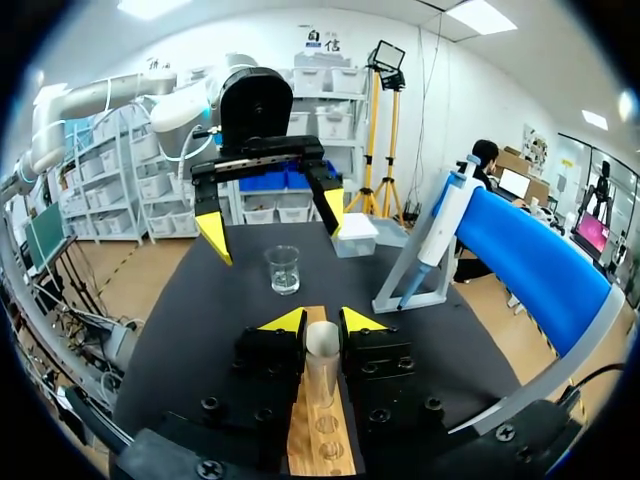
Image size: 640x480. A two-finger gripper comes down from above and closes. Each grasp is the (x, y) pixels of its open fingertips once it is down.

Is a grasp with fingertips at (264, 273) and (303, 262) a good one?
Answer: Yes

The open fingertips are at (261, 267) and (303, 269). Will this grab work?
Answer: Yes

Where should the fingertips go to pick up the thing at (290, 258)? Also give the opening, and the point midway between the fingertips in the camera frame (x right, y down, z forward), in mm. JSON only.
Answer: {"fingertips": [[261, 269], [304, 264]], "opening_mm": 87, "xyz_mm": [-81, 64, 407]}

